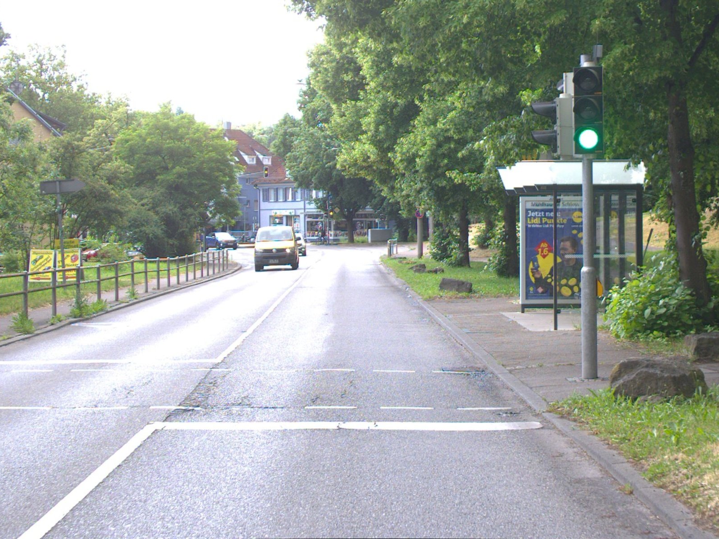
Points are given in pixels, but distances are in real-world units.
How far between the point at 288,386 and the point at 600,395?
3499 millimetres

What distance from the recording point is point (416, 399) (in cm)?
1532

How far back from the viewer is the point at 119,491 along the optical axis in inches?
379

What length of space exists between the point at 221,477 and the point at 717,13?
14160mm

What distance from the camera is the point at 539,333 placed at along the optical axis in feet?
80.1

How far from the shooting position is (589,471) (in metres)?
10.4

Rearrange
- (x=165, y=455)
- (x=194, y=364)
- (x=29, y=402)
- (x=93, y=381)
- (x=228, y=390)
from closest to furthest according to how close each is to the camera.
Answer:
(x=165, y=455) < (x=29, y=402) < (x=228, y=390) < (x=93, y=381) < (x=194, y=364)

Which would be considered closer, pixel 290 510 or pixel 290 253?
pixel 290 510

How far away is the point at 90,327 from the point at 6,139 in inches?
238

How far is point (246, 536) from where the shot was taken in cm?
817

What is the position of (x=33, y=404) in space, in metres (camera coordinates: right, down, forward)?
(-3.14, 1.29, 14.85)

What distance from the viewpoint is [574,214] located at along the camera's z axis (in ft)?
94.5

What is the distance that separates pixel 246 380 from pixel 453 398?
2926 mm

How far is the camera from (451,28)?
1873 centimetres

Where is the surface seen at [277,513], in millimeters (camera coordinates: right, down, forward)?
(-475, 1394, 8869)

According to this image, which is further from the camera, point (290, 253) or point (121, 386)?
point (290, 253)

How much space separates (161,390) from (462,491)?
7.08 m

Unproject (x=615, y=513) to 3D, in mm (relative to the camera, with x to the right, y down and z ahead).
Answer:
(1459, 1379, 8755)

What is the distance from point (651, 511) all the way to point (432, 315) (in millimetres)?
23230

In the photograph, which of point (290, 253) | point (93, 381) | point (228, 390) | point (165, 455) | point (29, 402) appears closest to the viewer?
point (165, 455)

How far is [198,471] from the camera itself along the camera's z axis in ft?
34.5

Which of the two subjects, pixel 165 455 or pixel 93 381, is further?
pixel 93 381

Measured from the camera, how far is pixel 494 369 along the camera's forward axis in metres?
19.2
